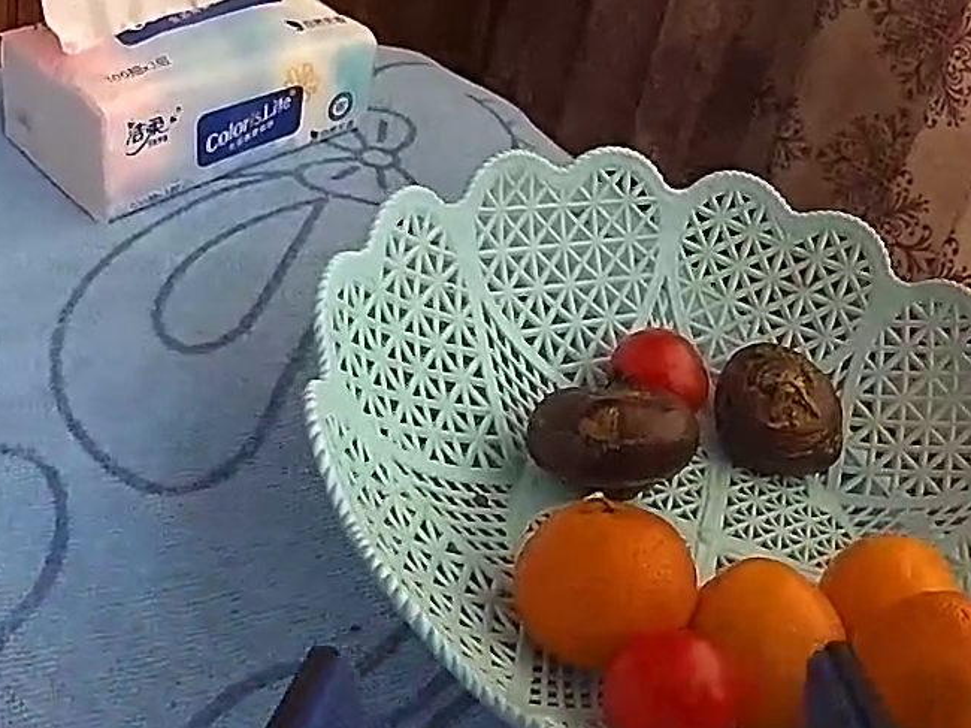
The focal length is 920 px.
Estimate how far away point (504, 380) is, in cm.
25.4
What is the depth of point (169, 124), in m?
0.276
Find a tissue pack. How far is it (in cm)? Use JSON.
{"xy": [162, 102], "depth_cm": 26.8}
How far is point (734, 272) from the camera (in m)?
0.291
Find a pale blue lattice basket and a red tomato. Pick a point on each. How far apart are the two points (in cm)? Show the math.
Pale blue lattice basket: at (495, 298), depth ≈ 25.5 cm
Red tomato: at (668, 695), depth ≈ 16.5 cm
Gap in the image plane ≈ 9.4 cm
Depth gap = 25.5 − 16.5 = 9.0 cm
Total distance = √(gap in the image plane² + depth gap²) = √(9.4² + 9.0²) = 13.0 cm
